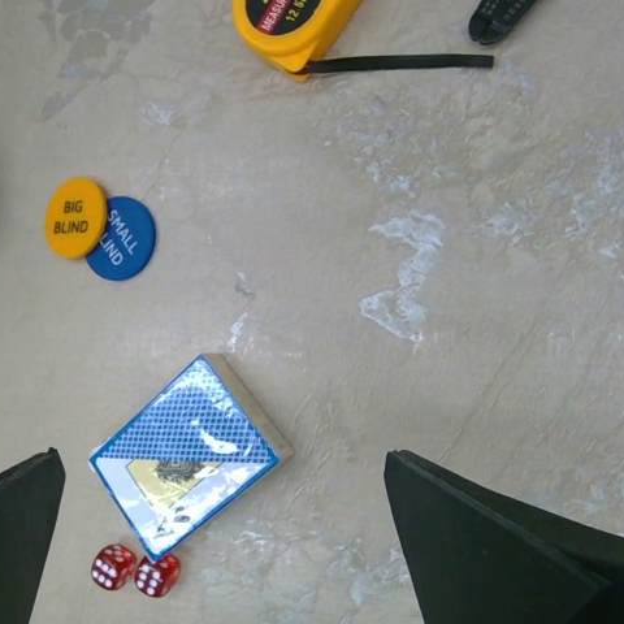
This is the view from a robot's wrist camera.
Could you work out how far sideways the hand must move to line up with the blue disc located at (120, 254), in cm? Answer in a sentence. I need to move sideways to line up with the blue disc located at (120, 254), and the move is 6.0 cm to the left.
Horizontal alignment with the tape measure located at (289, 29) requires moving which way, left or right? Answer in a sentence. Measured against the claw, the tape measure located at (289, 29) lies right.
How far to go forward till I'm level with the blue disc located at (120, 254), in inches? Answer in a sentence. The axial distance from the jaws to the blue disc located at (120, 254) is 7.2 in.
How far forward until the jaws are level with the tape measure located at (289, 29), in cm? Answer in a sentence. The approach-axis offset between the TCP and the tape measure located at (289, 29) is 20.8 cm.
